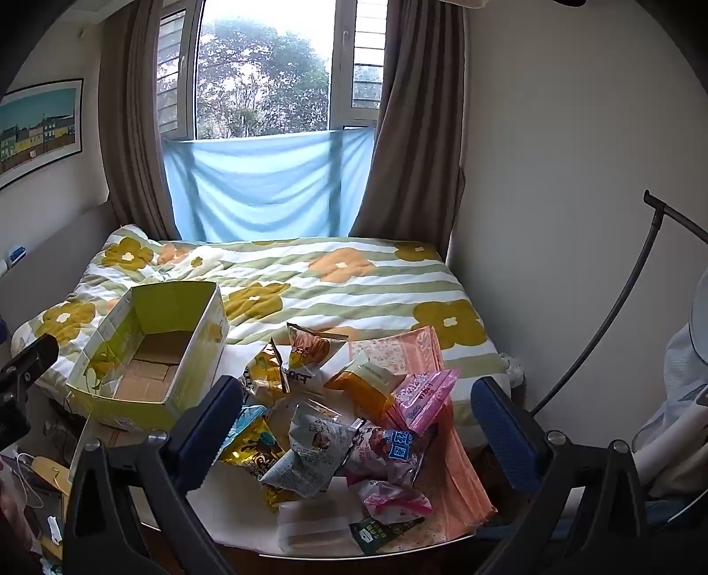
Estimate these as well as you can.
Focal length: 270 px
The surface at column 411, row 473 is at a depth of 27.2 centimetres.
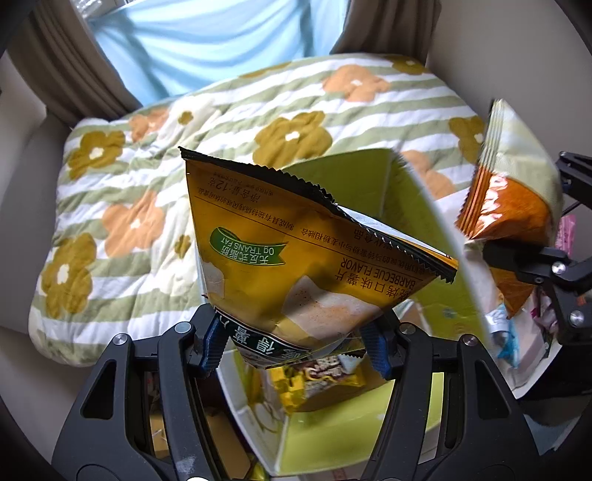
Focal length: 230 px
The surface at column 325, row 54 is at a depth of 104.5 centimetres.
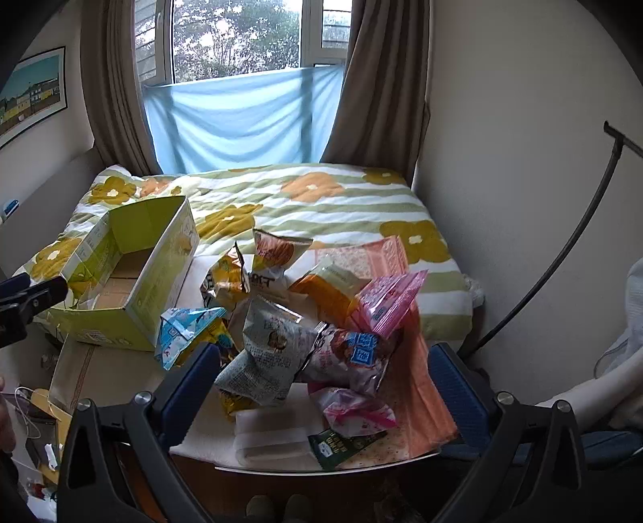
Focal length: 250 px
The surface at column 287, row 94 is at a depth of 119.0 centimetres.
